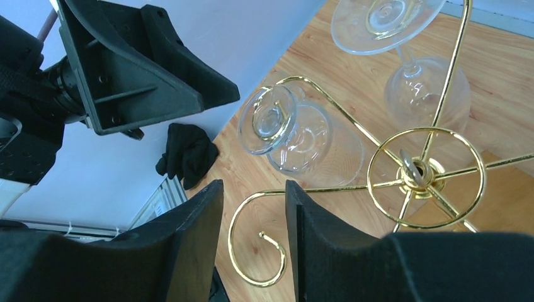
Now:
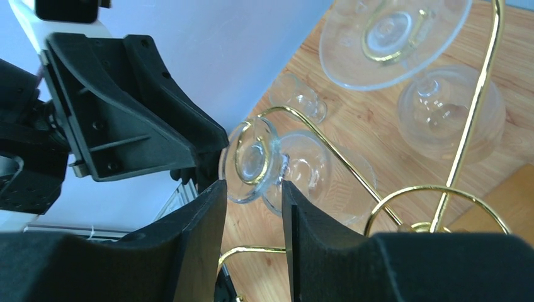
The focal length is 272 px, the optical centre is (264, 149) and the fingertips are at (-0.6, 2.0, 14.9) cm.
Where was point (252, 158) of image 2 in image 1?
[268, 119]
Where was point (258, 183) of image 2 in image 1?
[274, 139]
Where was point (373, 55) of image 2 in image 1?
[373, 31]
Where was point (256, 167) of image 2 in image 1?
[272, 126]
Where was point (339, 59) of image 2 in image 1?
[347, 33]
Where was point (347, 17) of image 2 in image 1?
[355, 2]
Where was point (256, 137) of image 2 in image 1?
[273, 101]
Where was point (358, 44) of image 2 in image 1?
[363, 23]
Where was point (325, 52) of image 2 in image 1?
[336, 28]
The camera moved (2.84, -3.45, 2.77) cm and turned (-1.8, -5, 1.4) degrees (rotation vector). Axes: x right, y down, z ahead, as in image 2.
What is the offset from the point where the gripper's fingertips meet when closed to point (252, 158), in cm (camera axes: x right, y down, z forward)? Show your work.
Match in image 1: (268, 119)
Lens distortion: small
Corrected for the turn = (268, 119) rotated by (1.8, 5, -1.4) degrees = (291, 110)
Shift in y = 110 - 158 = -48 px
Pixels from centre = 110 - 149 = -39 px
Depth = (focal length * move down - pixels from centre * move ahead) / shift = (272 * (-3.45) - (-39) * 2.77) / (-48) = (-938.4 - (-108.03)) / (-48) = -830.37 / (-48) = 17.3 cm
Right of the camera = (x - centre x) * depth / focal length = (252 - 264) * 17.3 / 272 = -0.8 cm
Down from the camera = (y - centre y) * depth / focal length = (158 - 149) * 17.3 / 272 = 0.6 cm
From the fingertips = (right, down, depth) - fingertips = (-0.8, 0.6, 17.3) - (-0.6, 2.0, 14.9) = (-0.2, -1.4, 2.4) cm
Is that point where the fingertips would close? no
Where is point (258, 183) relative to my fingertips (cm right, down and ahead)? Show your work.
Match in image 1: (274, 139)
Lens distortion: small
Corrected for the turn = (274, 139) rotated by (1.8, 5, -1.4) degrees = (298, 130)
Shift in y = 130 - 183 = -53 px
Pixels from centre = 130 - 149 = -19 px
Depth = (focal length * move down - pixels from centre * move ahead) / shift = (272 * (-3.45) - (-19) * 2.77) / (-53) = (-938.4 - (-52.63)) / (-53) = -885.77 / (-53) = 16.7 cm
Right of the camera = (x - centre x) * depth / focal length = (258 - 264) * 16.7 / 272 = -0.4 cm
Down from the camera = (y - centre y) * depth / focal length = (183 - 149) * 16.7 / 272 = 2.1 cm
From the fingertips = (right, down, depth) - fingertips = (-0.4, 2.1, 16.7) - (-0.6, 2.0, 14.9) = (0.2, 0.1, 1.8) cm
Is that point where the fingertips would close? maybe
